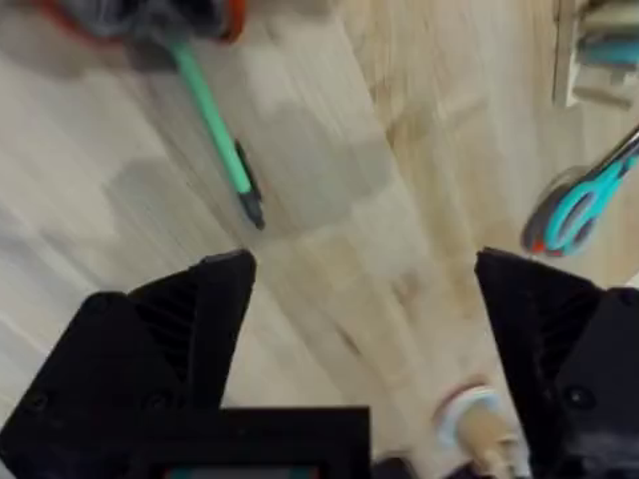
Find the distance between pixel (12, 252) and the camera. 30.8cm
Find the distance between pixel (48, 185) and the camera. 29.7cm
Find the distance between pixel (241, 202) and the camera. 34.3cm
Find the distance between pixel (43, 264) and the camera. 31.8cm
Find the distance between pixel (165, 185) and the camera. 32.1cm
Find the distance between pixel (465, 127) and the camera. 38.4cm
